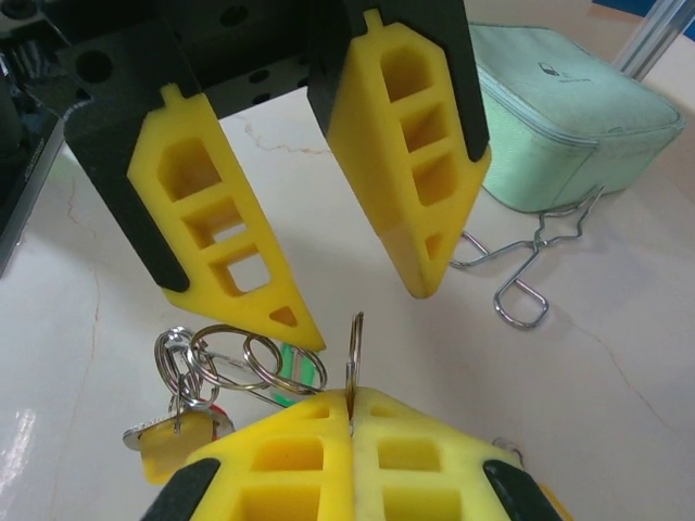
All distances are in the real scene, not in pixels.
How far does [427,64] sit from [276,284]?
0.190 feet

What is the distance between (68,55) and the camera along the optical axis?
77mm

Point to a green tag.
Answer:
(305, 369)

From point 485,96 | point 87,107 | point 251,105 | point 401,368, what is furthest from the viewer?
point 485,96

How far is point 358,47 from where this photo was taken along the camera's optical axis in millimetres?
87

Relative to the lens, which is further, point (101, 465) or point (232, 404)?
point (232, 404)

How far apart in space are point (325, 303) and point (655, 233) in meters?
0.404

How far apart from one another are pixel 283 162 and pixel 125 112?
30.4 cm

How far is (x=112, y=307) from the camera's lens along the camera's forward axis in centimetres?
24.6

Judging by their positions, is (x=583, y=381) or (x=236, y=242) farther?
(x=583, y=381)

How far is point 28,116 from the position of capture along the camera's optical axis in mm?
324

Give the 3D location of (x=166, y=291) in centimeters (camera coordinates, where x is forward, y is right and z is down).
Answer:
(8.8, -3.7, 0.6)

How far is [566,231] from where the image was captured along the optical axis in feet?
1.379

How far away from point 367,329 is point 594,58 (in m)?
0.500

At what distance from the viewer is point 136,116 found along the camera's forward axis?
80mm

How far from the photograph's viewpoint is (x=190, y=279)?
0.290ft

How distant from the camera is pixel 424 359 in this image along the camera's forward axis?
0.278 metres

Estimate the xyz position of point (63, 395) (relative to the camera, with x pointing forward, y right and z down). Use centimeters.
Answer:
(20.9, -13.9, 6.7)
